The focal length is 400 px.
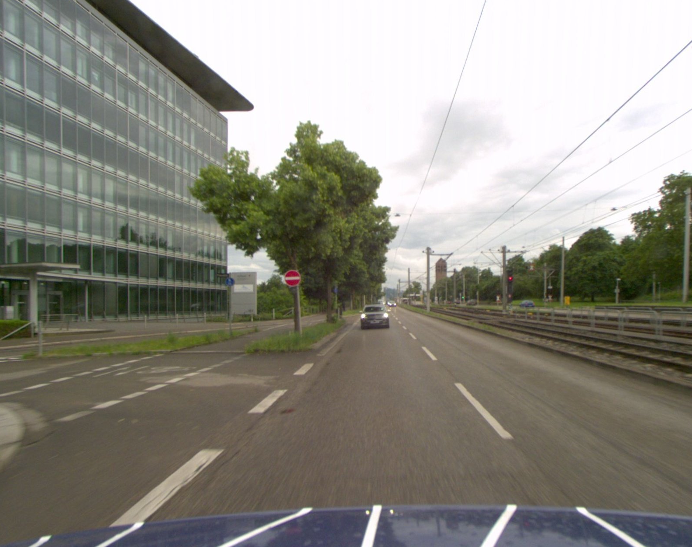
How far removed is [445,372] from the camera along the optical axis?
25.6 feet

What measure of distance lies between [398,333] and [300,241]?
19.1 feet

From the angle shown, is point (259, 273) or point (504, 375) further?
point (259, 273)

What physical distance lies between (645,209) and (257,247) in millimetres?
52945

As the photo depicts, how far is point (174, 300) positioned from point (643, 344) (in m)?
48.4

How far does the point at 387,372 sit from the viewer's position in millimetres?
8812

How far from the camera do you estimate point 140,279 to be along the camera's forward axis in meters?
44.4

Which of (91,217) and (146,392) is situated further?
(91,217)

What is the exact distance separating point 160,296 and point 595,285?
74.9 metres

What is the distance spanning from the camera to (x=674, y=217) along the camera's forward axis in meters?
41.9

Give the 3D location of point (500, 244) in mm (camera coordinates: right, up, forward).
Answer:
(18370, 3400, 45666)

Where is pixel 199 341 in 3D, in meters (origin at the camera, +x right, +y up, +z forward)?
(-6.16, -2.96, 17.41)

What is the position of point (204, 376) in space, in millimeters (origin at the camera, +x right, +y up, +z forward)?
(-3467, -2577, 10025)

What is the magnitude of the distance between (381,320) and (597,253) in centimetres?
6881

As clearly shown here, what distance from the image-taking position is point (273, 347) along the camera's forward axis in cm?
1375

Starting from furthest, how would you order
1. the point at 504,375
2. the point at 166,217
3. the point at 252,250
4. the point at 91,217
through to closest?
1. the point at 166,217
2. the point at 91,217
3. the point at 252,250
4. the point at 504,375

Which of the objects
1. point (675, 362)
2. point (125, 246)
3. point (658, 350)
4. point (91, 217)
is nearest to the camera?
point (675, 362)

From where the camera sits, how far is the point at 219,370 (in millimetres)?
10825

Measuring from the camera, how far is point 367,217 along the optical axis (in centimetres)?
2519

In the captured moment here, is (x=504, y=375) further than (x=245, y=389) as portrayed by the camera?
No

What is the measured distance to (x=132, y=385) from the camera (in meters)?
9.23

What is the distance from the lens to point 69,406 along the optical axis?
7.38 meters

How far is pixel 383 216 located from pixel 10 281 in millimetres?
28799
